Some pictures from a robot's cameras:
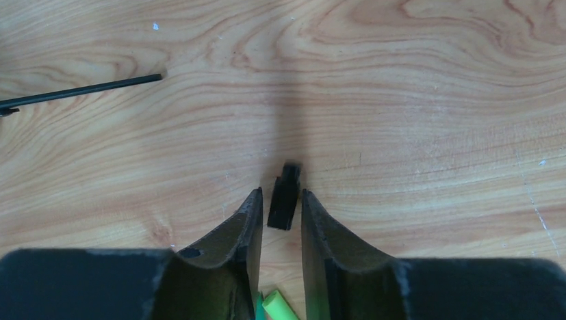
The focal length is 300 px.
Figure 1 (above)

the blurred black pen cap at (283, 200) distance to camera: 15 cm
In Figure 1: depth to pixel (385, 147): 14 cm
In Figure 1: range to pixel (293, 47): 13 cm
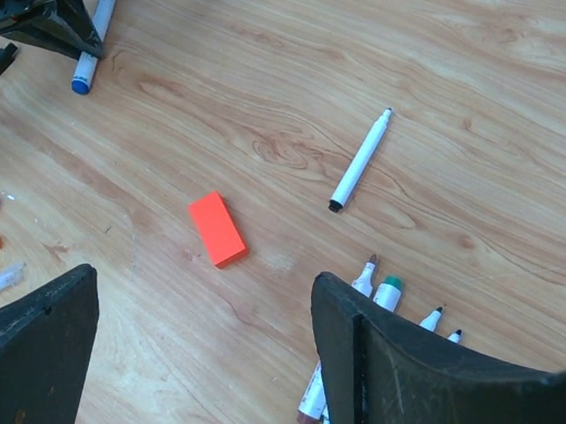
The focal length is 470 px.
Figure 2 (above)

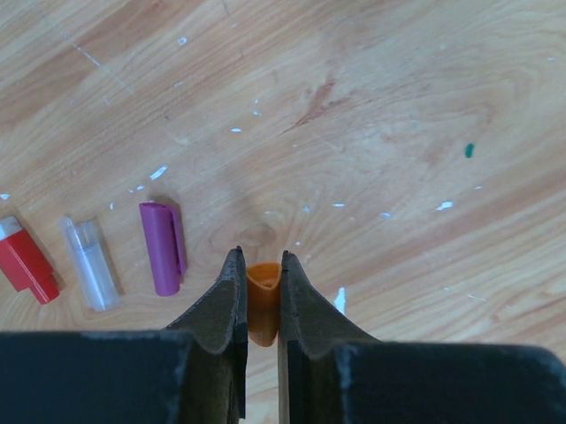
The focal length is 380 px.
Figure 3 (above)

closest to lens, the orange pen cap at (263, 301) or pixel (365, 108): the orange pen cap at (263, 301)
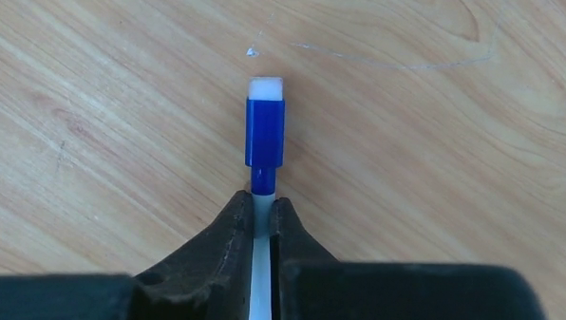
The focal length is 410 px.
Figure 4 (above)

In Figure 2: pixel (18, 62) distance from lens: 44 cm
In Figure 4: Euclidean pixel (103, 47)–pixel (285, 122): 7 cm
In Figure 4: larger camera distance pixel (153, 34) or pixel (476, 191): pixel (476, 191)
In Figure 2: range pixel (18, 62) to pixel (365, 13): 33 cm
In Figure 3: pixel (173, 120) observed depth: 16 cm
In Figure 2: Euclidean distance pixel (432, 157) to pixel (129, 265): 23 cm
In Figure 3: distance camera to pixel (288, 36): 15 cm
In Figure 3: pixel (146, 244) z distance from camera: 16 cm
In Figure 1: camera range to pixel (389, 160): 14 cm
